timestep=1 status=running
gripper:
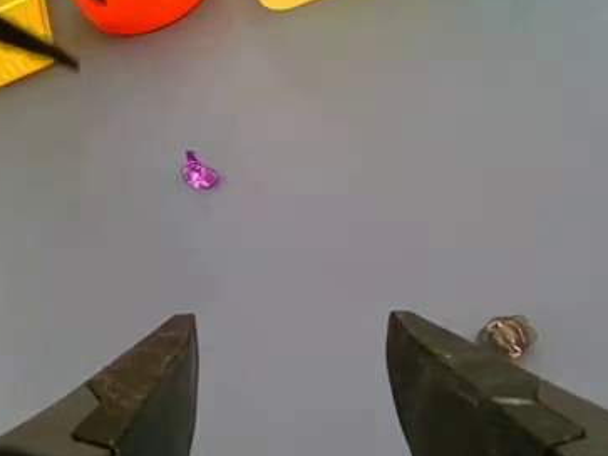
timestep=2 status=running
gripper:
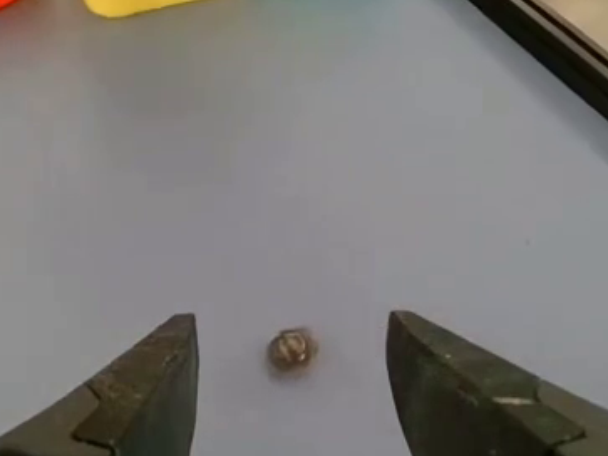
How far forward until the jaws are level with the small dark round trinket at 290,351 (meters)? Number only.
0.106

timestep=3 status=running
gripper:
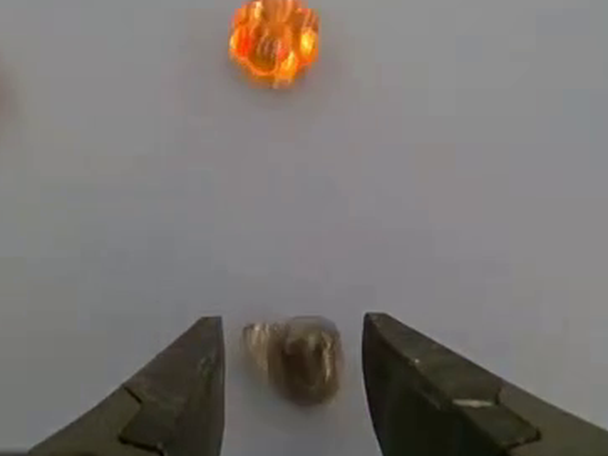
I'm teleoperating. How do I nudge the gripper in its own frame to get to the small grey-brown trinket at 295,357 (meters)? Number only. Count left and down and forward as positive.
(-0.002, +0.010, +0.011)

